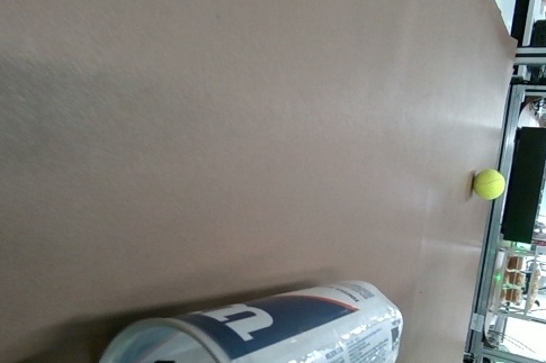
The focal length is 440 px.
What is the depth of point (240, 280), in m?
0.245
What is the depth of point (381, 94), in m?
0.388
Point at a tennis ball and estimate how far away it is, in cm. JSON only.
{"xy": [490, 183], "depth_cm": 94.4}
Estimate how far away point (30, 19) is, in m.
0.127
